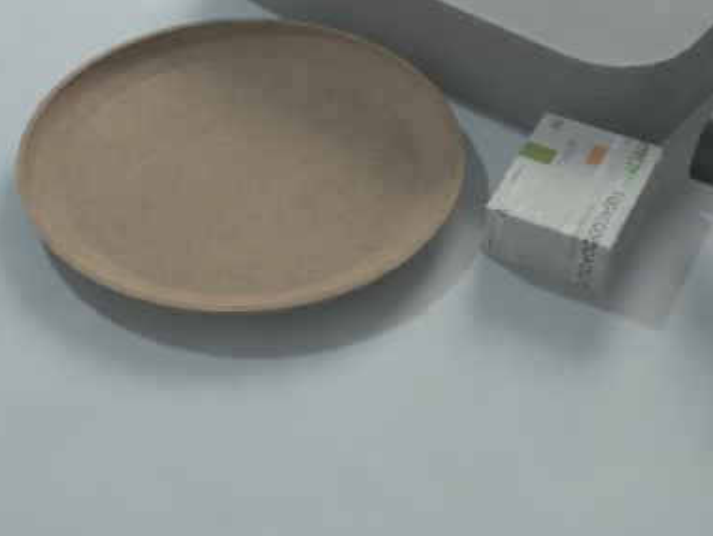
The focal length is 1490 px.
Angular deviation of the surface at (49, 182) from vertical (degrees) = 69
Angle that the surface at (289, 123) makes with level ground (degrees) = 0
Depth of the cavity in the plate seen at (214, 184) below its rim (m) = 0.010
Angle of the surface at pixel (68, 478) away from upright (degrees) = 90
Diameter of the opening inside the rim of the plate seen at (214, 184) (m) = 0.187
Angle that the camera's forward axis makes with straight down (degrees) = 45
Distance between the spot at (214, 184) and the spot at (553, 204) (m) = 0.146
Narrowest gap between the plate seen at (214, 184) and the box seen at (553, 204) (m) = 0.015
